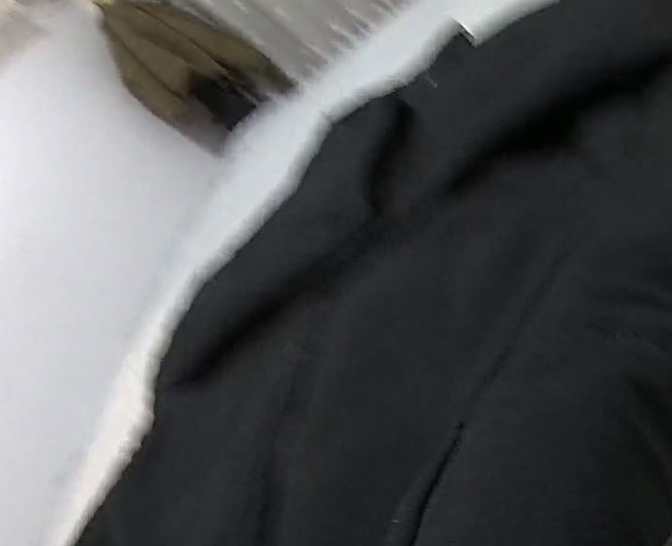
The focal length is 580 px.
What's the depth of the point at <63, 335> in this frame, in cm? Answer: Roughly 191.7 cm.
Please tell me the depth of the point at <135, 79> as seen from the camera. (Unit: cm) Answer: The point at <135, 79> sits about 253.4 cm away.
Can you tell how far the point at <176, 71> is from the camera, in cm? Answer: 247.2 cm.
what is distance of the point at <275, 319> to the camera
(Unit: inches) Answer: Somewhere near 15.8 in.
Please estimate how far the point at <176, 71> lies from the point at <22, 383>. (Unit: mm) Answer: That's roughly 1501 mm.
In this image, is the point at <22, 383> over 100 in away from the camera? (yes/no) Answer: No
